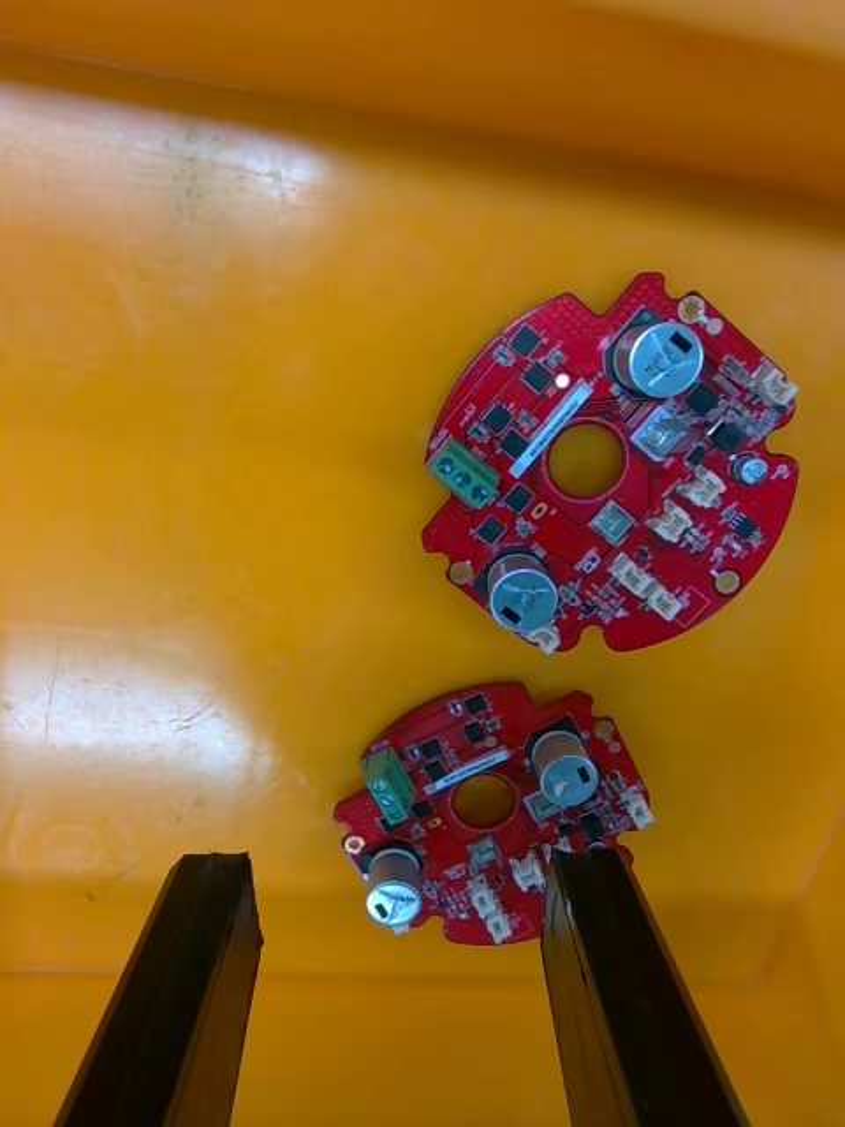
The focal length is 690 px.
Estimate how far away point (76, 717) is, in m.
0.198
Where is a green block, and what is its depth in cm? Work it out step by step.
Pixel: (456, 467)
Endpoints: (437, 453), (494, 498)
Size in pixels = √((494 − 437)² + (498 − 453)²) = 73 px
Real size ≈ 1.7 cm
Depth = focal length × real size ÷ size in pixels = 690 × 1.7 ÷ 73 = 16.1 cm
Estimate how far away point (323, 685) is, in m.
0.199
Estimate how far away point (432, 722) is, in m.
0.204
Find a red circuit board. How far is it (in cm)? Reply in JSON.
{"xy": [448, 854], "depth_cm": 21.4}
